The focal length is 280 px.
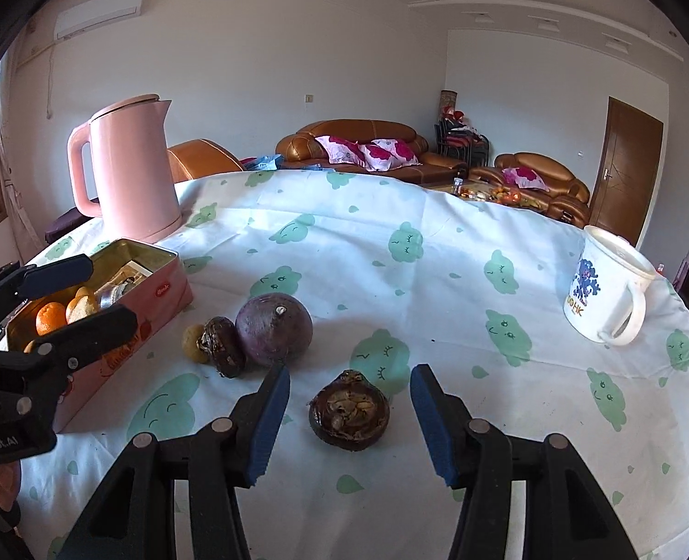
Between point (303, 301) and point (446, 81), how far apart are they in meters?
4.91

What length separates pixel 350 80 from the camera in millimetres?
2647

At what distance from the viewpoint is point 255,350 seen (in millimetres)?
162

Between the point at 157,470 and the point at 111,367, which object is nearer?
the point at 157,470

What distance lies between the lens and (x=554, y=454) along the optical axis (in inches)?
1.99

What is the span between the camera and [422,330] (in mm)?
218

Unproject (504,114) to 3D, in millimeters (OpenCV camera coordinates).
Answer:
(2284, -2438, 3082)

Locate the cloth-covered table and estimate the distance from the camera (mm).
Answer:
[437, 303], 247 mm

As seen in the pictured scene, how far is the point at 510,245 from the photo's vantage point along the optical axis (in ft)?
1.00

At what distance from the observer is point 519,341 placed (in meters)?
0.21

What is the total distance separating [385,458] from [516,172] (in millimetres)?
3517

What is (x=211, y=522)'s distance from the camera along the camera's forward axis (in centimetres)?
3.6

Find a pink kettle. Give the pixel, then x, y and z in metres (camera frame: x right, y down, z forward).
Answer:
(129, 164), at (-0.302, -0.168, 0.288)

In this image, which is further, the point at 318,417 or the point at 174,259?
the point at 174,259

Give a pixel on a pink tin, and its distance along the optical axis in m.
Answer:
[161,298], 0.207 m

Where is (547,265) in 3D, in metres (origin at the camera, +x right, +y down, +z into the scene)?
(0.251, -0.022, 0.285)

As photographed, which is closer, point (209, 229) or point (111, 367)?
point (111, 367)

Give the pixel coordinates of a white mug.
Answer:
(607,289)

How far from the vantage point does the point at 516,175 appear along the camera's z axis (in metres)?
2.66

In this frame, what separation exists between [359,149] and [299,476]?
2686 mm

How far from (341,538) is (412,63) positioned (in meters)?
4.41
